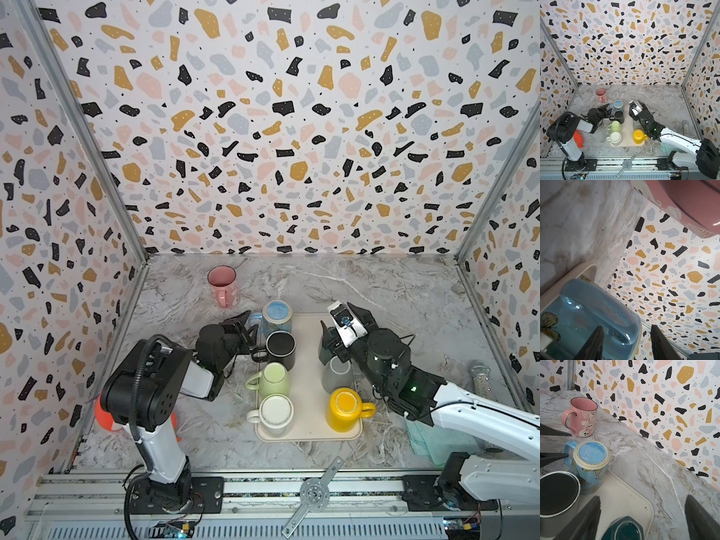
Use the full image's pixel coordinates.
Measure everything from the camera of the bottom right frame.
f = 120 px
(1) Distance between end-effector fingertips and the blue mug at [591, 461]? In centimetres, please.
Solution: The blue mug at [591, 461] lies roughly 20.4 cm from the fingertips.
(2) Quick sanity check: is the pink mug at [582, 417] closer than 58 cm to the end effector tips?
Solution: Yep.
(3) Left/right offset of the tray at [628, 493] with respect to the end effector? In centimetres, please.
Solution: Seen from the wrist camera, the tray at [628, 493] is offset from the fingertips by 4.2 cm left.
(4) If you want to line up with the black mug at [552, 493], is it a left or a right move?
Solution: With the gripper as reference, the black mug at [552, 493] sits to the left.
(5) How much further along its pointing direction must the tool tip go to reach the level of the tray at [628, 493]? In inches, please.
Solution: Ignoring sideways offset, the tray at [628, 493] is ahead of the fingertips along the gripper's axis by 7.3 in.
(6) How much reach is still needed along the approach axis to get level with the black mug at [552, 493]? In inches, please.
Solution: The forward offset of the black mug at [552, 493] from the gripper's fingertips along the gripper's pointing direction is 3.2 in.
